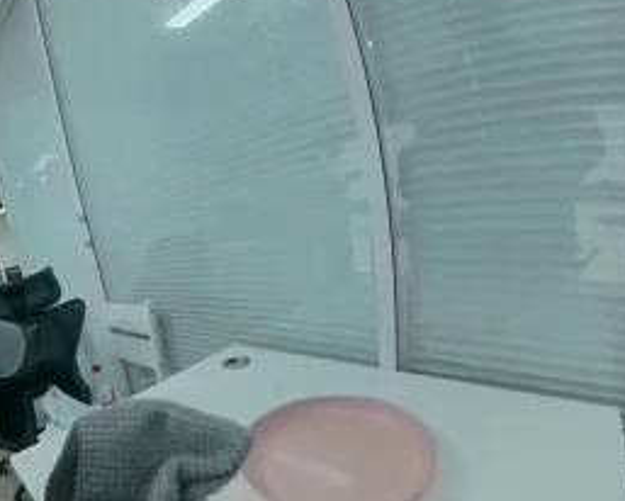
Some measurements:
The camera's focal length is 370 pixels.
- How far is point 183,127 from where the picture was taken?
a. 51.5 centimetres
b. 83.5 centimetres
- b
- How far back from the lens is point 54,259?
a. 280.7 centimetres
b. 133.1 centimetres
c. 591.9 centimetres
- b
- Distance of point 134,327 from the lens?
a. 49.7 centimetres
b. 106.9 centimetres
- b
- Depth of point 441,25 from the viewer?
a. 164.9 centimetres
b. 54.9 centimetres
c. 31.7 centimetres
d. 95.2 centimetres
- b
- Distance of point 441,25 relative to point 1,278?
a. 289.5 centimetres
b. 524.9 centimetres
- a
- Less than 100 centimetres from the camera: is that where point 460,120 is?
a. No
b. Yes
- b
